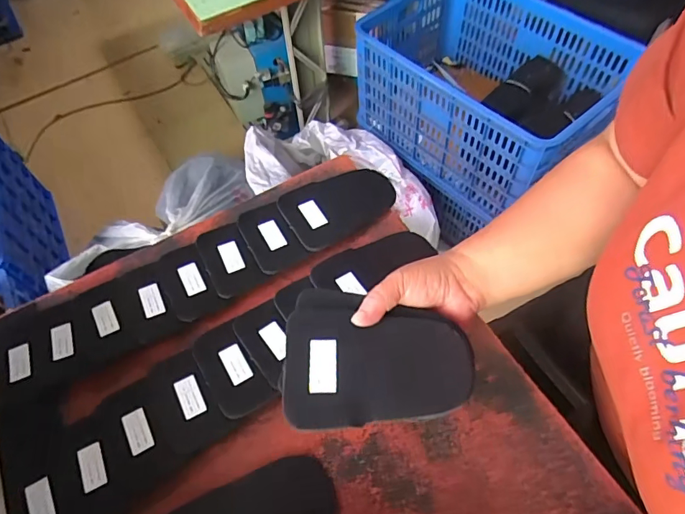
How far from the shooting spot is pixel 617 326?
31.1 centimetres

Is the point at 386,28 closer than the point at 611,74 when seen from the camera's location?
No

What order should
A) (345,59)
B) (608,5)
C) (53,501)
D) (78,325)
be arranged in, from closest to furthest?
(53,501) → (78,325) → (608,5) → (345,59)

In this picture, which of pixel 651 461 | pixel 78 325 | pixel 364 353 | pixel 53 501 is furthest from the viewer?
pixel 78 325

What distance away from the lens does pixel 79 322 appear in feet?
1.665

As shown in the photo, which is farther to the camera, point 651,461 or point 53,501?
point 53,501

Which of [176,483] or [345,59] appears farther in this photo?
[345,59]

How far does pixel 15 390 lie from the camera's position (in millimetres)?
475

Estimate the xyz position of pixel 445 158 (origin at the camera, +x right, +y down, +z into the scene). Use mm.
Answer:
(263, -251, 1186)

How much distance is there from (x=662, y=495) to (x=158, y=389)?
1.365 ft

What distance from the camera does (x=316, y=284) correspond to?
515 millimetres

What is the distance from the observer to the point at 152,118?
1.711 meters

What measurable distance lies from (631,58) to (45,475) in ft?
4.258

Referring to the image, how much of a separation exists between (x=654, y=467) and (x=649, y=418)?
0.027 m

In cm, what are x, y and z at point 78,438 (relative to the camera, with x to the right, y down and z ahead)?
(-25.6, 17.6, 44.6)

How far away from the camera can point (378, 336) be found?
0.379 m

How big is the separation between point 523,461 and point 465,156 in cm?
82.7

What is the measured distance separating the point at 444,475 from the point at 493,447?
0.053m

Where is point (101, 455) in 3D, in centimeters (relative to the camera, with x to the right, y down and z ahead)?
(-23.0, 18.8, 43.8)

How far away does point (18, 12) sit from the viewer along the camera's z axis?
194.9cm

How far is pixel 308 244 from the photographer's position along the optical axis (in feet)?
1.789

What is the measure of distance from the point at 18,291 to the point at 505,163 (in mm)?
1153

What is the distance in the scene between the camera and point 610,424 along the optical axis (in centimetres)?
48.5
